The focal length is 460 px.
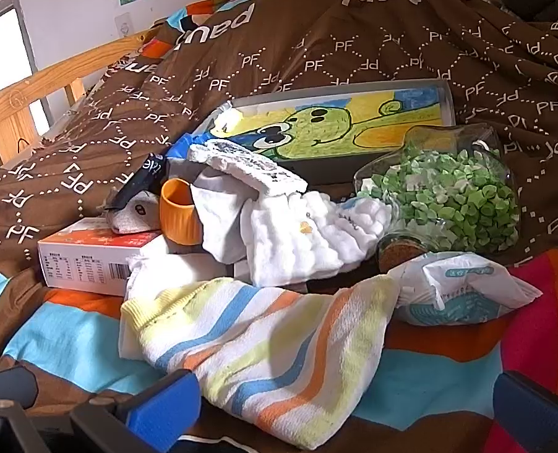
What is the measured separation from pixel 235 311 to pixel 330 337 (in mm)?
85

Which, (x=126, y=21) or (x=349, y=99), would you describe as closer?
(x=349, y=99)

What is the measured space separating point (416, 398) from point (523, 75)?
48.2 cm

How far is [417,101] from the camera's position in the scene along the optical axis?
2.061 ft

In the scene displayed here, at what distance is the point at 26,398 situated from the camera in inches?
6.67

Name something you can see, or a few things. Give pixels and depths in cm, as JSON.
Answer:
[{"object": "white soft pack", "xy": [459, 292], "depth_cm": 24.2}, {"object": "white quilted cloth", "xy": [310, 230], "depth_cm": 34.9}, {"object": "striped towel", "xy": [273, 335], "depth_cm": 28.1}, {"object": "orange cup", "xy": [180, 211], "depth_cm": 35.4}, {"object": "white box", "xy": [94, 261], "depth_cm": 36.9}]

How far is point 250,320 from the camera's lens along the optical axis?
11.82 inches

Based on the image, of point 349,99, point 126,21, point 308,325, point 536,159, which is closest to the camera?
point 308,325

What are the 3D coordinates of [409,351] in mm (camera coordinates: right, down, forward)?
(77, 74, 257)

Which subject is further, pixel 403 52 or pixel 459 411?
pixel 403 52

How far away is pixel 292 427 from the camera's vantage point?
215 mm

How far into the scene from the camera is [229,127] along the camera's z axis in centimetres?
70.8

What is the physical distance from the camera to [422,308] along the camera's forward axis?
0.799 ft

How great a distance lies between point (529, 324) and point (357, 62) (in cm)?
62.6

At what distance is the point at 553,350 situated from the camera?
0.20 metres

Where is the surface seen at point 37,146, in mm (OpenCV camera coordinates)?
(-457, -156, 768)

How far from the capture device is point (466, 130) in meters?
0.38

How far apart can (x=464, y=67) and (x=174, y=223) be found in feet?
1.68
